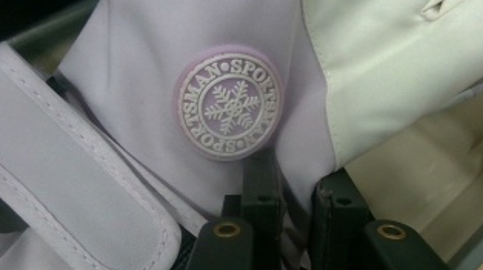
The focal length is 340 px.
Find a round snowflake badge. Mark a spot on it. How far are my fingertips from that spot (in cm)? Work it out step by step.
Where the fingertips would meet: pixel (282, 183), depth ≈ 11.2 cm
Round snowflake badge: pixel (228, 97), depth ≈ 8.0 cm
Ahead = object depth - fingertip depth = 8.0 - 11.2 = -3.2 cm
Right of the fingertips ≈ -1.6 cm
Down from the fingertips ≈ -2.3 cm
Distance = √(ahead² + right² + down²) = √((-3.2)² + (-1.6)² + (-2.3)²) = 4.3 cm
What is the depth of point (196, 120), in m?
0.080
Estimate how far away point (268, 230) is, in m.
0.072
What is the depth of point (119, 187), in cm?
7.8
